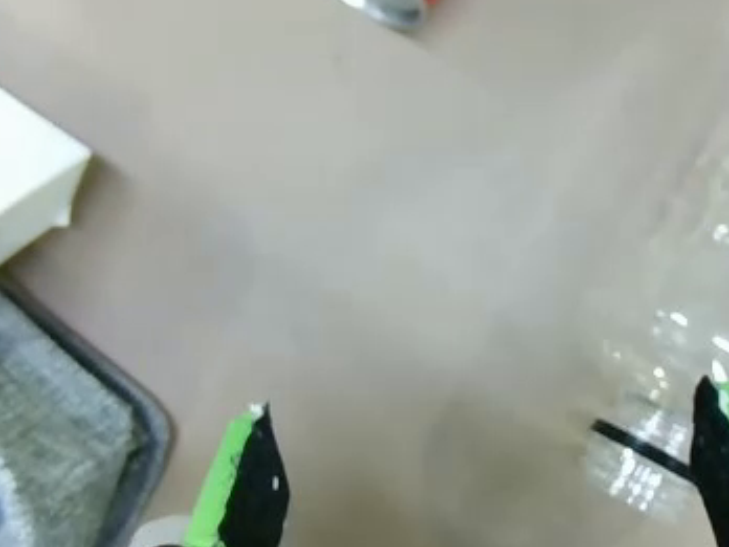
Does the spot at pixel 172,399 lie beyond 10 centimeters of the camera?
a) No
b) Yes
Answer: b
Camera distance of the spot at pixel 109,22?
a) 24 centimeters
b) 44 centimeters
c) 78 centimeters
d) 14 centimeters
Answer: a
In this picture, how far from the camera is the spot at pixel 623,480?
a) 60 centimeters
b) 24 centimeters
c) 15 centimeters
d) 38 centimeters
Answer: b
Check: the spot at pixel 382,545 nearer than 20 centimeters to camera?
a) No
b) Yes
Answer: a
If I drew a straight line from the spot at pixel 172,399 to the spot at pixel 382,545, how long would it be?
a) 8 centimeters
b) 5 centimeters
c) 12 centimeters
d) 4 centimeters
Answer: a
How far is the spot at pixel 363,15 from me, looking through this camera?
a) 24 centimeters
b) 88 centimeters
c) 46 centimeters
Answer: a
